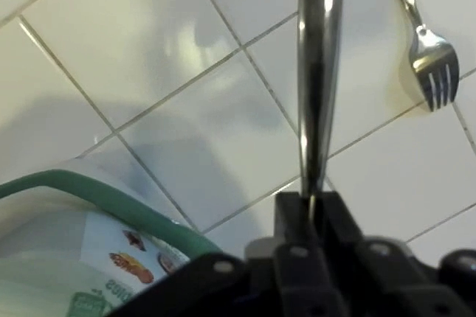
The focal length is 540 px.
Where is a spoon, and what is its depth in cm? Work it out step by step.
Pixel: (319, 41)
Edge pixels: (297, 45), (339, 47)
Span in pixels = √((339 - 297)² + (47 - 45)²) = 42 px
Actual span ≈ 1.2 cm
Distance = focal length · actual span / span in pixels = 540 · 1.2 / 42 = 15.4 cm
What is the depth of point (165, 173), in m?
0.424
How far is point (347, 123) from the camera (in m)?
0.418
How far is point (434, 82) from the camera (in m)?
0.397
